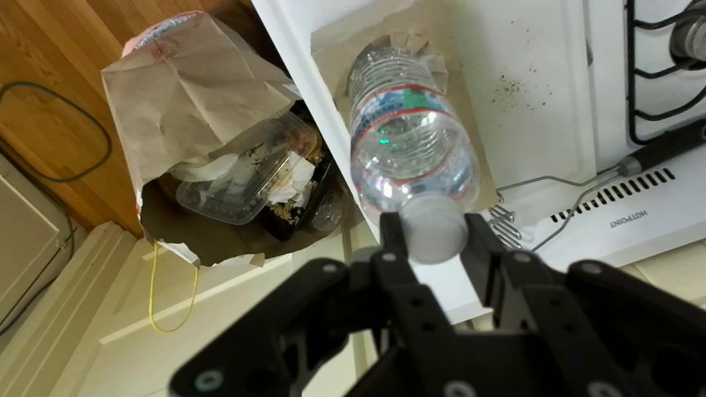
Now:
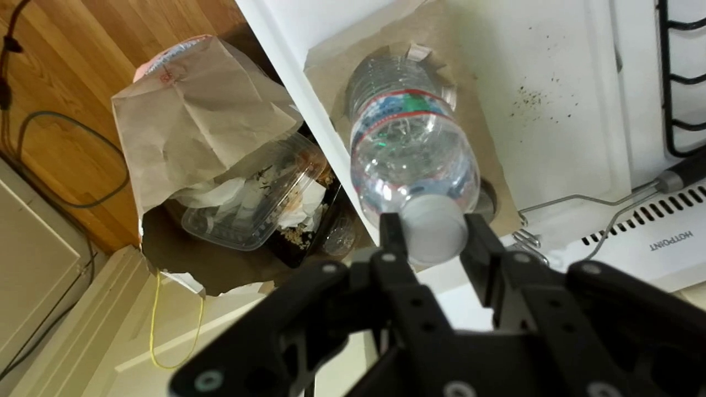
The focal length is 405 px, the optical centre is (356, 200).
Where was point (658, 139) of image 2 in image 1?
[622, 127]
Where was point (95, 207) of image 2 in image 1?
[74, 182]
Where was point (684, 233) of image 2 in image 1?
[640, 212]
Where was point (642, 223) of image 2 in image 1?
[604, 202]
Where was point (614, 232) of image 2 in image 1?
[580, 211]
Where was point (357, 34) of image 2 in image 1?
[357, 21]
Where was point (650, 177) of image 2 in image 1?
[613, 162]
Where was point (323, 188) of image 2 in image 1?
[312, 166]
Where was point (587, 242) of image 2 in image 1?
[555, 220]
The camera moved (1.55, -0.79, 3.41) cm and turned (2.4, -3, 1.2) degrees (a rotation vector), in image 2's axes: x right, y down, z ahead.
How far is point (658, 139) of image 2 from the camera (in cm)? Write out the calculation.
In image 1: (622, 127)
Lens distortion: small
Without the rotation = (622, 127) rotated by (-2.4, 3, -1.2) degrees = (650, 136)
Shift in x = 650 − 658 = -8 px, too small to triangulate
Depth ≈ 46.9 cm
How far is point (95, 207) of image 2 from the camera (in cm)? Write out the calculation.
In image 1: (74, 182)
Lens distortion: small
Without the rotation = (74, 182) rotated by (-2.4, 3, -1.2) degrees = (104, 205)
Shift in x = 104 − 95 = 9 px, too small to triangulate
Depth ≈ 145.8 cm
